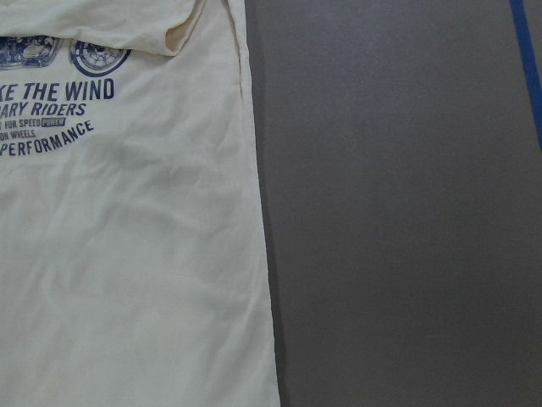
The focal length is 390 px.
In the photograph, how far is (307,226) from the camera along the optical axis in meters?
0.277

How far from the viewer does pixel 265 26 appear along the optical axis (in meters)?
0.314

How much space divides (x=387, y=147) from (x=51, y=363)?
0.280 meters

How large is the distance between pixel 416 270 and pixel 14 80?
0.342 metres

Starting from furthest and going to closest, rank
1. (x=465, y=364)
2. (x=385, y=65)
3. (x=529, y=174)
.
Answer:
(x=385, y=65)
(x=529, y=174)
(x=465, y=364)

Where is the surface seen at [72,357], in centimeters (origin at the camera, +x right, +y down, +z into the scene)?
(-13.7, 10.6, 26.8)

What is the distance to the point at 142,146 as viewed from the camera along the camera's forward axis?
296mm

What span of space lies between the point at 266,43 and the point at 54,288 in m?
0.242

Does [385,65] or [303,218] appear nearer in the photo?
[303,218]

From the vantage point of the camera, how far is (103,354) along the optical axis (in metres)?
0.267

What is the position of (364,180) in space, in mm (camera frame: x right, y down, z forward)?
(66, -16, 281)

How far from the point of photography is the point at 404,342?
0.841ft

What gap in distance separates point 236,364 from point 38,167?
210mm

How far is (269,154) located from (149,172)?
0.298ft

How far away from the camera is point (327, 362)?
25.7 cm

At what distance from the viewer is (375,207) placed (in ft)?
0.907

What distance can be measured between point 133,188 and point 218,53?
4.93 inches

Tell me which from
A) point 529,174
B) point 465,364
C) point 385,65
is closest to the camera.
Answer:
point 465,364

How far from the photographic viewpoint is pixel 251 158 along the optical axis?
291 millimetres

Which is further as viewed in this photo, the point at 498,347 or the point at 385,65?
the point at 385,65

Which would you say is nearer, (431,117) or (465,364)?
(465,364)

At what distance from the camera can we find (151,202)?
288 mm

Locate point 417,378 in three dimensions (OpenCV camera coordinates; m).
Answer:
(0.093, 0.113, 0.251)
